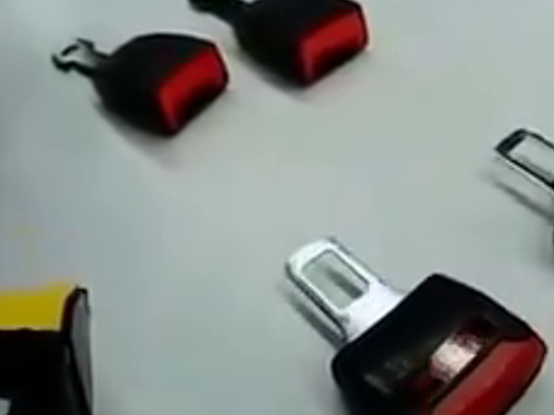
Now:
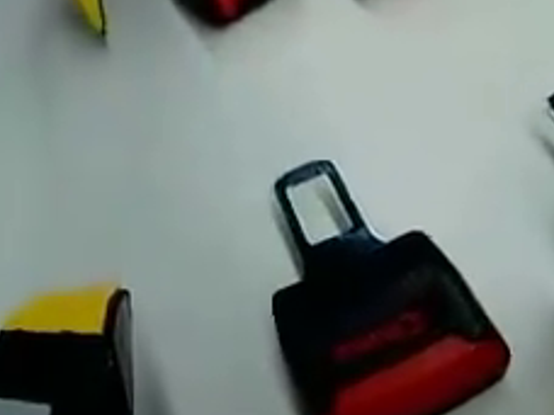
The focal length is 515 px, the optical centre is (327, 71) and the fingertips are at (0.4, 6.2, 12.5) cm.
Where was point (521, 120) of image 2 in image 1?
[475, 171]
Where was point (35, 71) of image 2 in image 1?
out of view
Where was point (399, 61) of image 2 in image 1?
[351, 143]
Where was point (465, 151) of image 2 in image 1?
[437, 206]
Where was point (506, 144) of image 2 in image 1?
[468, 193]
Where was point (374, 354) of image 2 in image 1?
[442, 377]
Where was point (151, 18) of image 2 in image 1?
[90, 138]
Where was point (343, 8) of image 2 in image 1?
[281, 104]
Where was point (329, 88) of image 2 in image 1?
[292, 176]
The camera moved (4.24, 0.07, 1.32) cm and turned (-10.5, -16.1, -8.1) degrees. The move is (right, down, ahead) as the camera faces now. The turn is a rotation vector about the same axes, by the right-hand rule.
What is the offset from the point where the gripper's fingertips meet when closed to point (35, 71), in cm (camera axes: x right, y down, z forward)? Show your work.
Same point in image 1: out of view, so can't triangulate
Depth ≈ 25.9 cm
Right of the camera ≈ -16.6 cm
Down from the camera ≈ 0.0 cm
Offset = (right, down, depth) − fingertips = (-16.6, 0.0, 25.9) − (0.4, 6.2, 12.5) = (-17.0, -6.2, 13.4) cm
Would closing now pinch that exact spot? no
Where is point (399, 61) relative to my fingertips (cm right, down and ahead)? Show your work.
Same point in image 1: (351, 143)
Lens distortion: small
Without the rotation = (351, 143) rotated by (10.5, 16.1, 8.1) degrees = (497, 62)
Shift in x = 497 − 399 = 98 px
Pixels from centre = 497 − 327 = 170 px
Depth = (focal length × move right − pixels from centre × move ahead) ÷ shift = (515 × 4.24 − 170 × 1.32) ÷ 98 = (2183.6 − 224.4) ÷ 98 = 1959.2 ÷ 98 = 20.0 cm
Right of the camera = (x − centre x) × depth ÷ focal length = (399 − 327) × 20.0 ÷ 515 = 2.8 cm
Down from the camera = (y − centre y) × depth ÷ focal length = (61 − 71) × 20.0 ÷ 515 = -0.4 cm
Offset = (right, down, depth) − fingertips = (2.8, -0.4, 20.0) − (0.4, 6.2, 12.5) = (2.4, -6.6, 7.5) cm
Would closing now pinch that exact spot? no
